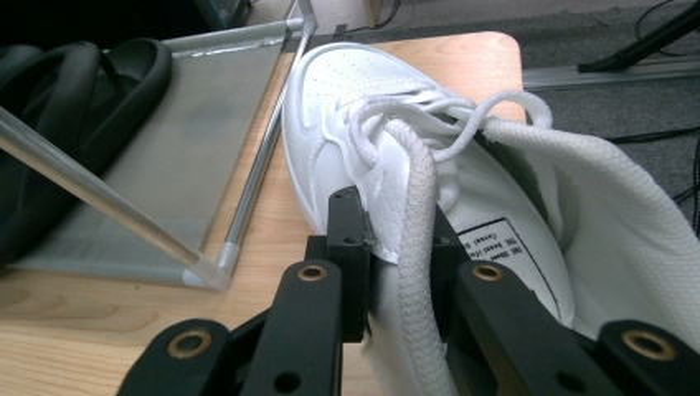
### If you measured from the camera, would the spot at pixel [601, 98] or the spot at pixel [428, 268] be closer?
spot at pixel [428, 268]

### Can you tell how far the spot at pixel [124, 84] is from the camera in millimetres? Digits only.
351

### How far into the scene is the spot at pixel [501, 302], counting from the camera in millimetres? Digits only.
62

